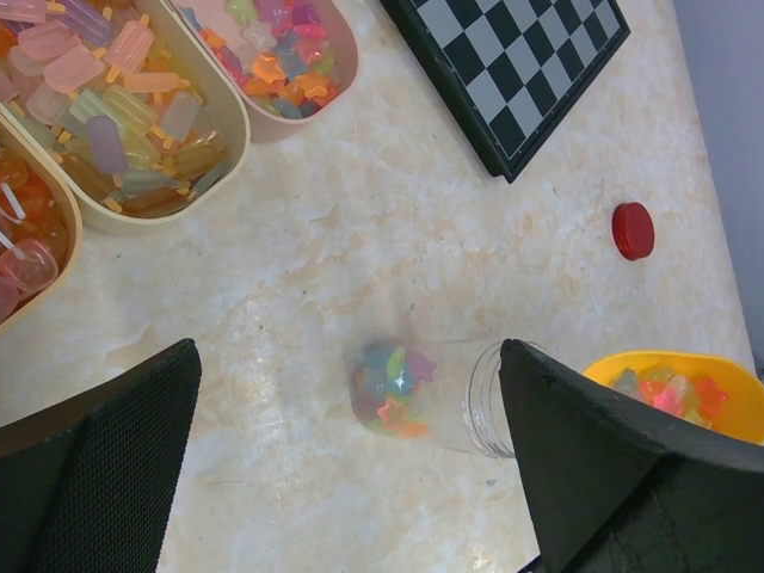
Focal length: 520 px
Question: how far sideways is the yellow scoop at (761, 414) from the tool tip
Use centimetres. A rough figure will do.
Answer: Probably 23 centimetres to the right.

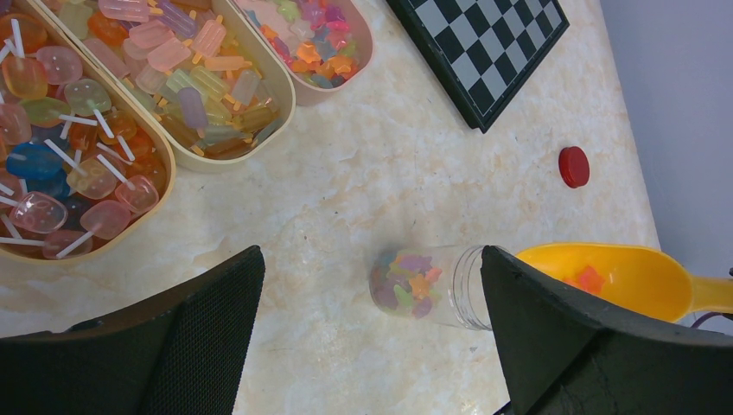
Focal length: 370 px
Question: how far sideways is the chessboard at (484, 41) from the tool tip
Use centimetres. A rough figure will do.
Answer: Probably 14 centimetres to the right.

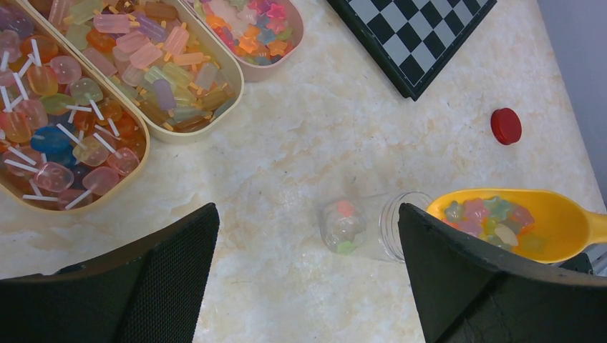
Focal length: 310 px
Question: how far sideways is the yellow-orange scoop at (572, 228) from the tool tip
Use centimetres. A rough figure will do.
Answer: Probably 21 centimetres to the right.

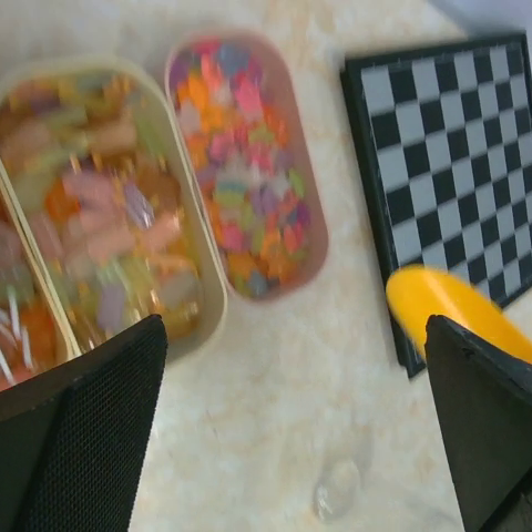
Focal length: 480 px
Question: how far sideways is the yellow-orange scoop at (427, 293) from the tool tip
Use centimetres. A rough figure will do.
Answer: Probably 8 centimetres to the right.

